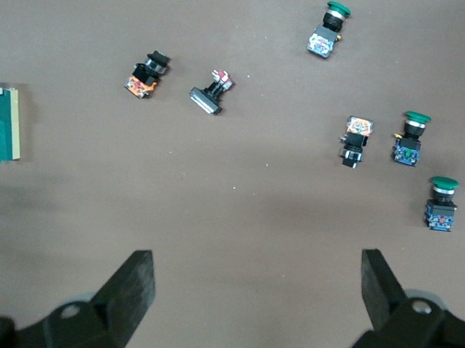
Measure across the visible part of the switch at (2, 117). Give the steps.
Physical size ≈ 12.2 cm
Edge pixels: (2, 88), (2, 161)
Size in the image = 161 - 88 = 73 px
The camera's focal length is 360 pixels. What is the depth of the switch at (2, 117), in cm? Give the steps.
Depth = focal length * physical size / size in the image = 360 * 12.2 / 73 = 60.2 cm
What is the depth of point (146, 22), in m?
0.57
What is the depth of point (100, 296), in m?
0.12
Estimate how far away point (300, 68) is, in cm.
55.4
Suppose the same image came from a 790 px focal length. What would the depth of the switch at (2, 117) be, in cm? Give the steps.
Depth = focal length * physical size / size in the image = 790 * 12.2 / 73 = 132.0 cm
